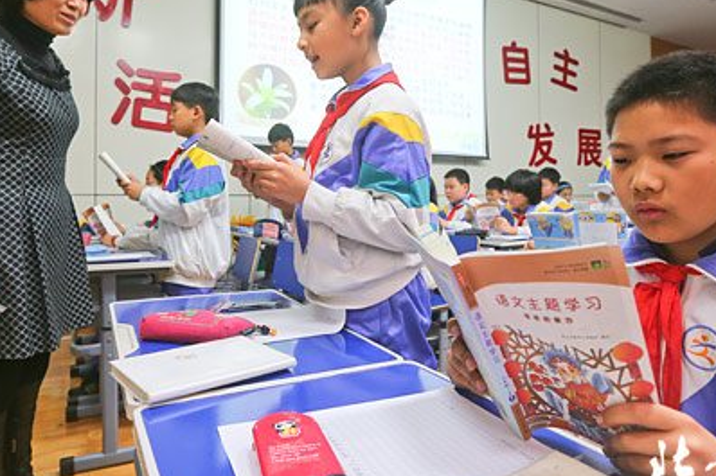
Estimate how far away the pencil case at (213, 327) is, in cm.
89.6
